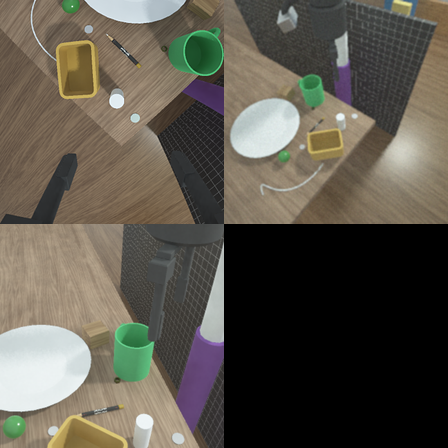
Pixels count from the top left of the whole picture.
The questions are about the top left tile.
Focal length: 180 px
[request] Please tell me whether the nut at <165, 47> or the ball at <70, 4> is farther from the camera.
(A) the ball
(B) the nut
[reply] B
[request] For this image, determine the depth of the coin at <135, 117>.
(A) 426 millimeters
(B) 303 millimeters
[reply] A
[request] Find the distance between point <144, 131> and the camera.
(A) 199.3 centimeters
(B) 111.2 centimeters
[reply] B
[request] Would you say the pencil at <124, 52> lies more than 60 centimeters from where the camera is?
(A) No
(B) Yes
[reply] A
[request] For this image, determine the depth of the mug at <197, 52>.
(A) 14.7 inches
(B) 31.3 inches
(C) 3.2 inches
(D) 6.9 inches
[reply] A
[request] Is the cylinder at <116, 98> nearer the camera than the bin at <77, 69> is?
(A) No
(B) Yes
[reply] B
